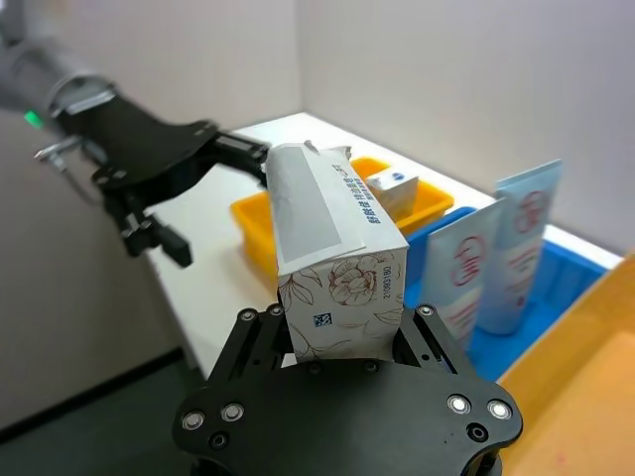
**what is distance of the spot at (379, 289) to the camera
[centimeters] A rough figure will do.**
13 centimeters

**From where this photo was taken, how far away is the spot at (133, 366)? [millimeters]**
1223 millimeters

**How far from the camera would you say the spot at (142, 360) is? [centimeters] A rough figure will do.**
123 centimeters

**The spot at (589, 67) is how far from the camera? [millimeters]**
453 millimeters

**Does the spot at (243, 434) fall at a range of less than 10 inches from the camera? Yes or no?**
Yes

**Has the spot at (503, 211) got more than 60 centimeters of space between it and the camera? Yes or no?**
No

